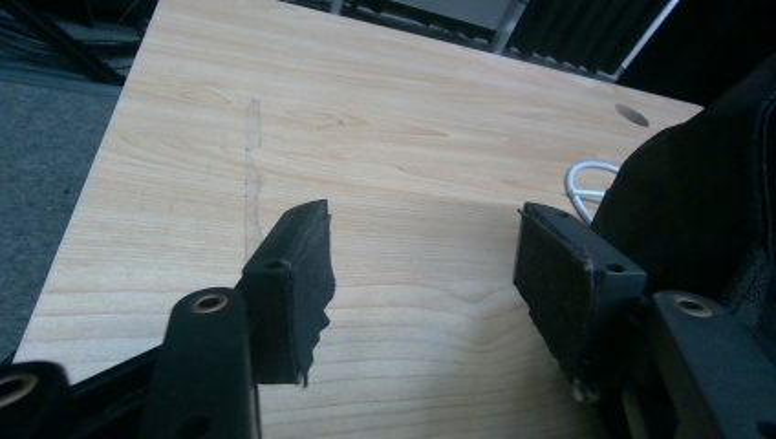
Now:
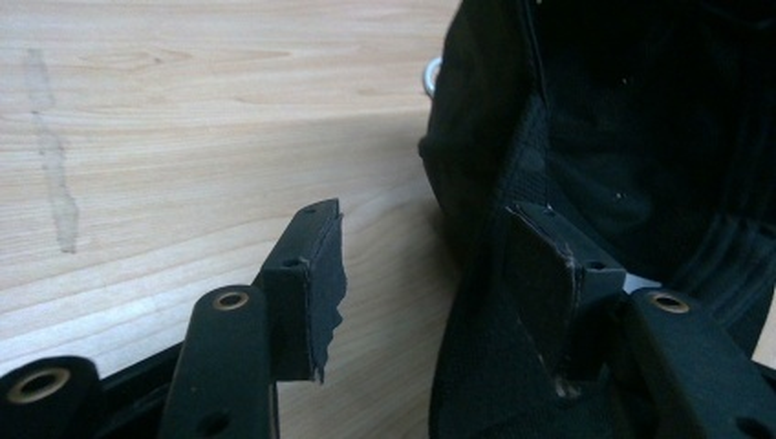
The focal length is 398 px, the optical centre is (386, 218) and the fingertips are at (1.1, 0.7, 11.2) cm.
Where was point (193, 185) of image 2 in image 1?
[352, 238]
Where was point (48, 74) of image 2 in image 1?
[260, 120]
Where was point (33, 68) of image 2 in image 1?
[252, 114]
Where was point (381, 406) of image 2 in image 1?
out of view
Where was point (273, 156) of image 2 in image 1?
[422, 226]
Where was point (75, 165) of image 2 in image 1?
[267, 199]
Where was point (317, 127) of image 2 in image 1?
[463, 207]
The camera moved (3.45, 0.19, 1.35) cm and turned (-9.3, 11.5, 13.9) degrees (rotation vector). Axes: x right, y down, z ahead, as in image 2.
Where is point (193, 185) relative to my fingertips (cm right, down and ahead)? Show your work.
In image 1: (352, 238)
Lens distortion: small
Corrected for the turn = (352, 238) rotated by (9.3, -11.5, -13.9) degrees = (268, 191)
Shift in x = 268 - 193 = 75 px
Pixels from centre = 268 - 386 = -118 px
Depth = (focal length × move right - pixels from centre × move ahead) / shift = (398 × 3.45 - (-118) × 1.35) / 75 = (1373.1 - (-159.3)) / 75 = 1532.4 / 75 = 20.4 cm
Right of the camera = (x - centre x) × depth / focal length = (193 - 386) × 20.4 / 398 = -9.9 cm
Down from the camera = (y - centre y) × depth / focal length = (185 - 218) × 20.4 / 398 = -1.7 cm
Offset = (right, down, depth) - fingertips = (-9.9, -1.7, 20.4) - (1.1, 0.7, 11.2) = (-11.0, -2.4, 9.2) cm
Between the fingers? no
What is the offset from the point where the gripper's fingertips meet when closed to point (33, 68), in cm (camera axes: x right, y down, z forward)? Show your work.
In image 1: (252, 114)
Lens distortion: small
Corrected for the turn = (252, 114) rotated by (9.3, -11.5, -13.9) degrees = (111, 79)
Shift in x = 111 - 33 = 78 px
Pixels from centre = 111 - 386 = -275 px
Depth = (focal length × move right - pixels from centre × move ahead) / shift = (398 × 3.45 - (-275) × 1.35) / 78 = (1373.1 - (-371.25)) / 78 = 1744.35 / 78 = 22.4 cm
Right of the camera ≈ -20.1 cm
Down from the camera ≈ -8.5 cm
Offset = (right, down, depth) - fingertips = (-20.1, -8.5, 22.4) - (1.1, 0.7, 11.2) = (-21.2, -9.2, 11.2) cm
Between the fingers? no
